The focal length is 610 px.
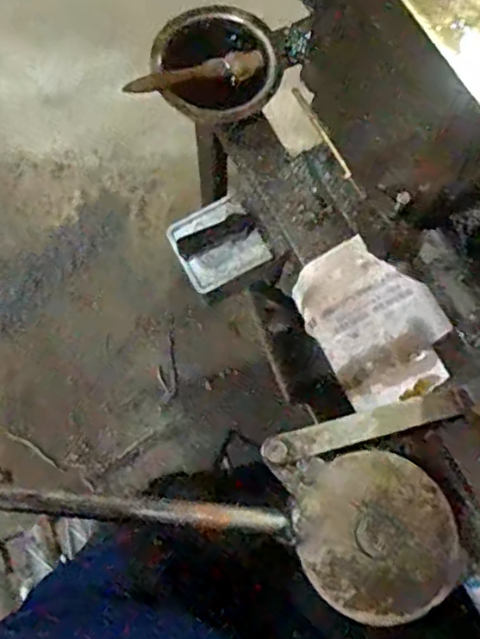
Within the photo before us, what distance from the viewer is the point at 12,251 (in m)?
1.377

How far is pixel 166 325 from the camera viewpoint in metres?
1.346

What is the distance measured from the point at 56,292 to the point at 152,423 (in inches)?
14.11

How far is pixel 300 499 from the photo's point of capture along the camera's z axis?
1.375 ft

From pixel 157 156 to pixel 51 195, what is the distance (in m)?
0.263

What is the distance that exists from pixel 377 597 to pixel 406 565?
27 millimetres

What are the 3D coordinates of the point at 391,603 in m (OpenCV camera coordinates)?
(0.093, 0.173, 0.407)

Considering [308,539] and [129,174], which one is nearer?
[308,539]

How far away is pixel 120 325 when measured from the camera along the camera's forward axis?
1352mm

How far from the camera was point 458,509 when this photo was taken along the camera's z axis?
437 mm

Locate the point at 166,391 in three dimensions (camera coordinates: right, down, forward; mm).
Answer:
(-155, 148, 1308)

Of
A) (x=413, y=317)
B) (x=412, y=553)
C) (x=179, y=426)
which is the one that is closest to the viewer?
(x=412, y=553)

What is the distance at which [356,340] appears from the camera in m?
0.605

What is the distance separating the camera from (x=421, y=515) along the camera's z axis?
416mm

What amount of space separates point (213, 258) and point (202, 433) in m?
0.708

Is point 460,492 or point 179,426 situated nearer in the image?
point 460,492

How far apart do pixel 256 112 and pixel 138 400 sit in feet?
2.642

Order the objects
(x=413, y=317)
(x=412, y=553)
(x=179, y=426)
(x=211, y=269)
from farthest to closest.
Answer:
(x=179, y=426)
(x=211, y=269)
(x=413, y=317)
(x=412, y=553)

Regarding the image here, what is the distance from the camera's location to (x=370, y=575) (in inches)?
16.18

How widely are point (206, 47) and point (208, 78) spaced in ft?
0.103

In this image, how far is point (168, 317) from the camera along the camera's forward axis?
134.7 centimetres

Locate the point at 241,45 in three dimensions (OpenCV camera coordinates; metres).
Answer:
(0.002, -0.290, 0.618)

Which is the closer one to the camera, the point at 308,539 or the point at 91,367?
the point at 308,539
